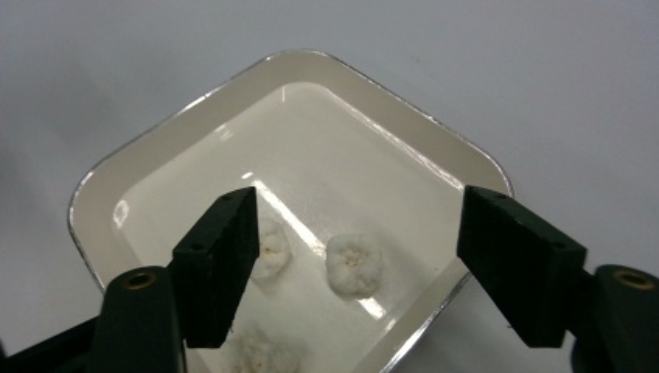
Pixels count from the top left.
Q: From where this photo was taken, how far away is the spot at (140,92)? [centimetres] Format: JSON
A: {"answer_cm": 20.9}
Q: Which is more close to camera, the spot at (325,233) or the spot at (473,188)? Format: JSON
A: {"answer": "spot at (473,188)"}
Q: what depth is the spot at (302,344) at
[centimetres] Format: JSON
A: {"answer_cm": 12.3}
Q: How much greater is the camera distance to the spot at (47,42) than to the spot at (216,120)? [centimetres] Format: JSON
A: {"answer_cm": 6.3}
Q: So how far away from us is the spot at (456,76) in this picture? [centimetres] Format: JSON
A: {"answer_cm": 19.5}
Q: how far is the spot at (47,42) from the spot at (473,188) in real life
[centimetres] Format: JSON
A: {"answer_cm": 30.9}
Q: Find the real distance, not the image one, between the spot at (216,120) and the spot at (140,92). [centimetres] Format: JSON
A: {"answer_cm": 6.6}
